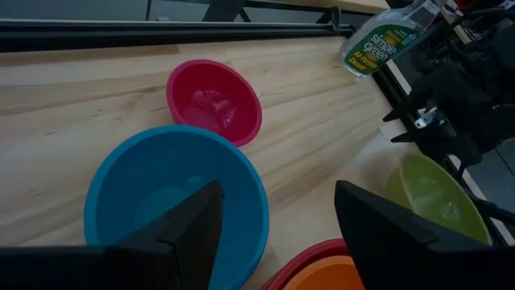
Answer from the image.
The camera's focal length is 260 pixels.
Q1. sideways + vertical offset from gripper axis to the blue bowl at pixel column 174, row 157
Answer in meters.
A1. 0.095m left and 0.042m down

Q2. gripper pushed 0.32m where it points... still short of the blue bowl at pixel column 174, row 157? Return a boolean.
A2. false

